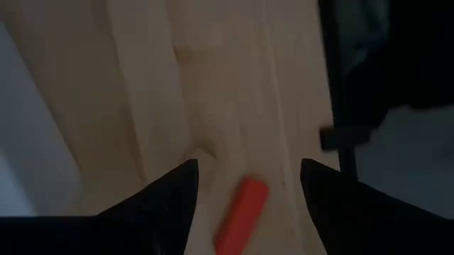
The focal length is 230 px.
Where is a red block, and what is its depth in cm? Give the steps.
Position in the image: (241, 207)
Endpoints: (229, 213), (254, 225)
Size in the image = √((254 - 229)² + (225 - 213)²) = 28 px
Real size ≈ 2.9 cm
Depth = focal length × real size / size in the image = 230 × 2.9 / 28 = 23.8 cm
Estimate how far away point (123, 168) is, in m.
0.203
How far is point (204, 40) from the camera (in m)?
0.214
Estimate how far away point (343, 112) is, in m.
0.256
